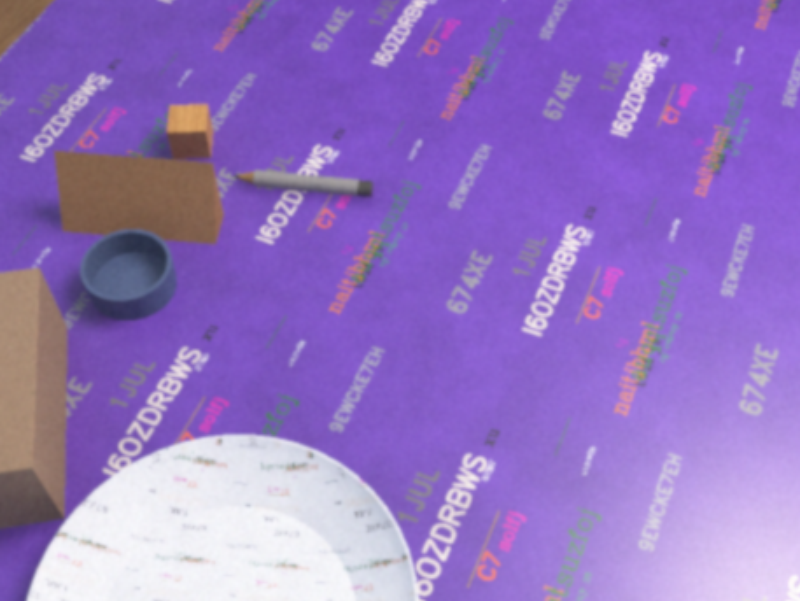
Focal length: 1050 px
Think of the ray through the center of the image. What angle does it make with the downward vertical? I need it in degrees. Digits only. 36
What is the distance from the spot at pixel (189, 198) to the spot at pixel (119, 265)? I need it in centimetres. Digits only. 8.7
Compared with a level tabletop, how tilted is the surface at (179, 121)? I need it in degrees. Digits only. 0
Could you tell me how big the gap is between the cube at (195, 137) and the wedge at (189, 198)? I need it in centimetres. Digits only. 6.4
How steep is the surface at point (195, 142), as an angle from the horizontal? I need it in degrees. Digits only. 90
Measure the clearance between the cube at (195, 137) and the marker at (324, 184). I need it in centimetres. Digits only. 4.0
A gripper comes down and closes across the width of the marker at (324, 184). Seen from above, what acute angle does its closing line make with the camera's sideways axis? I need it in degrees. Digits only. 82
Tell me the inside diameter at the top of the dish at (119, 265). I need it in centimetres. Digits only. 7.2
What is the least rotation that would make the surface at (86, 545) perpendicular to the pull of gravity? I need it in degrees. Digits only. 37
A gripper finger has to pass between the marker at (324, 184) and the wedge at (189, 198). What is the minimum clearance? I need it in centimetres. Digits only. 4.0
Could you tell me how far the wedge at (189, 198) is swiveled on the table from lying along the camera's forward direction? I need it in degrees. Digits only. 83
